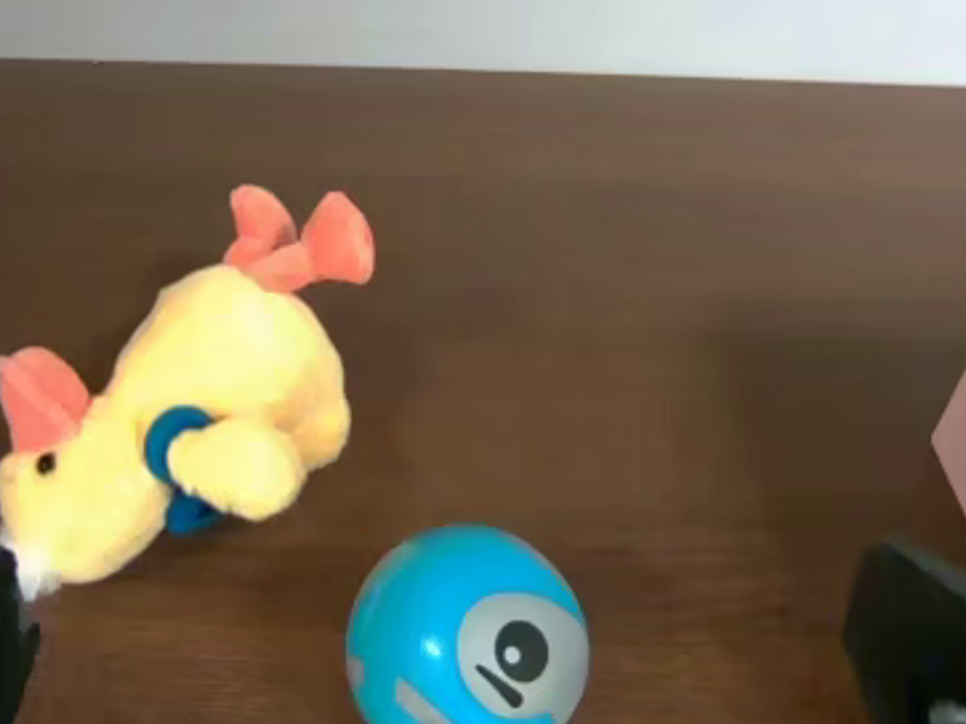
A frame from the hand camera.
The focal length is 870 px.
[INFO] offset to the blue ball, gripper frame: Right 0.004 m; down 0.081 m; forward 0.062 m.
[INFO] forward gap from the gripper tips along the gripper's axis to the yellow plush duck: 0.129 m.
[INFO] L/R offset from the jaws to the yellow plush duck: Left 0.067 m.
